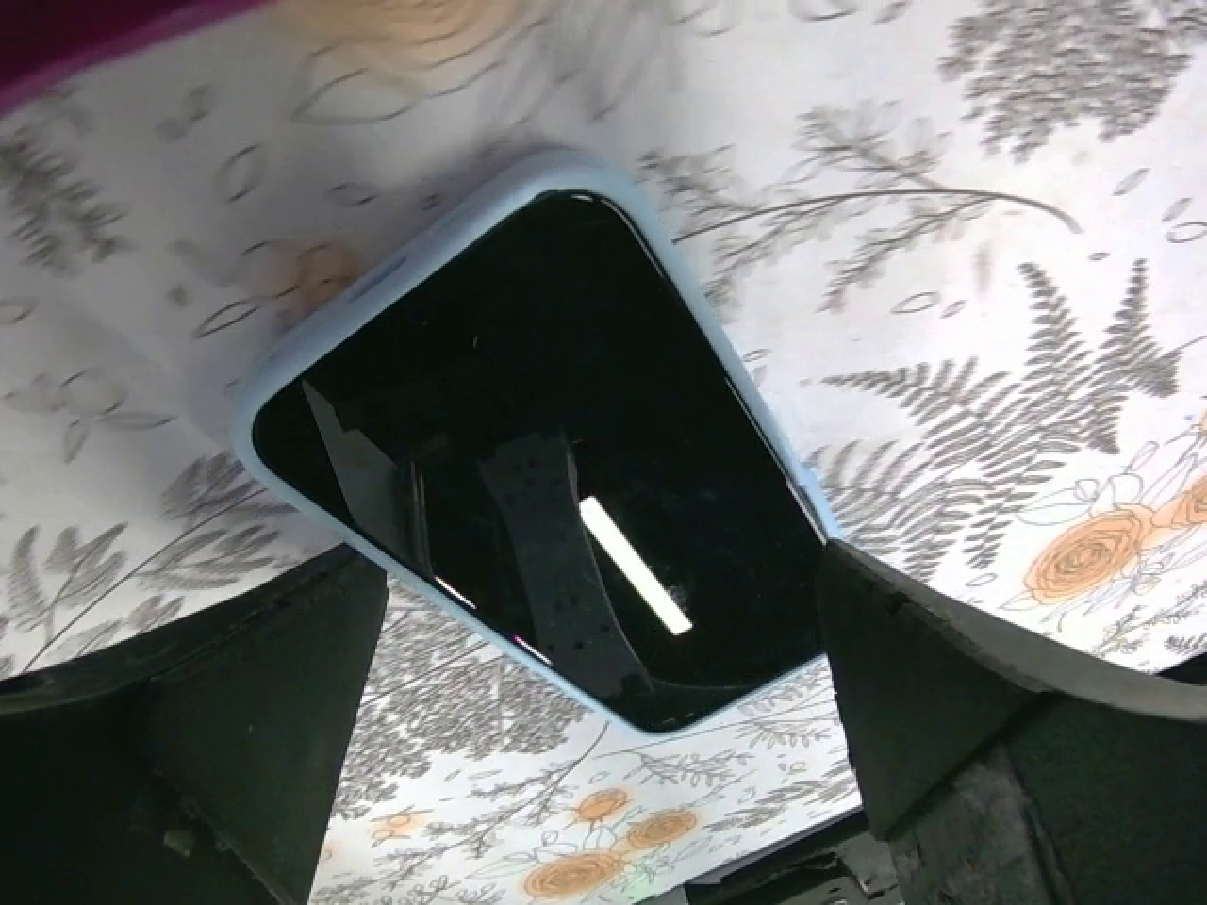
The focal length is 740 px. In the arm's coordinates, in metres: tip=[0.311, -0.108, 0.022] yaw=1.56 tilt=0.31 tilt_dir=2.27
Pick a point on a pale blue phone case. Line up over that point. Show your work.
Pale blue phone case: pixel (551, 170)
Going straight down, the gripper lands at: (596, 553)
Offset right in the picture: about -0.006 m
Offset up in the picture: about 0.075 m
Picture right, in the arm's axes = (cos(yaw), sin(yaw)) = (cos(1.56), sin(1.56)) = (0.011, 1.000)
Picture up, in the arm's axes = (-sin(yaw), cos(yaw)) = (-1.000, 0.011)
Move = offset right * picture right + offset up * picture up = -0.006 * (0.011, 1.000) + 0.075 * (-1.000, 0.011) = (-0.075, -0.005) m
Goal = tip + move = (0.311, -0.108) + (-0.075, -0.005) = (0.236, -0.113) m
Distance to move = sqrt((-0.075)^2 + (-0.005)^2) = 0.075 m
Lined up before the move (within 0.02 m)? 0.075 >= 0.02, so no
